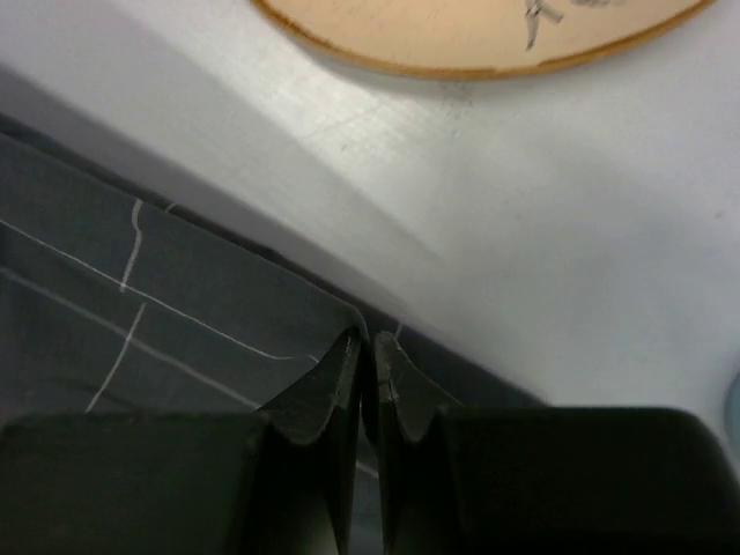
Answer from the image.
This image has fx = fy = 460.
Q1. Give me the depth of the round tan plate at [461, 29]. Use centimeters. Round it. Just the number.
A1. 15

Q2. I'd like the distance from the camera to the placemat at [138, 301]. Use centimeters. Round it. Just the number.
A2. 19

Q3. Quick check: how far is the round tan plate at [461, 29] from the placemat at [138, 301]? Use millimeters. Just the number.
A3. 160

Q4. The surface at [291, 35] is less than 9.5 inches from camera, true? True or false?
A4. True.

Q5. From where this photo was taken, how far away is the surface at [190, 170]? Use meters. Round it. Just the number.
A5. 0.18

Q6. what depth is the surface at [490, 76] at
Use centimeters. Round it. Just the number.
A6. 15

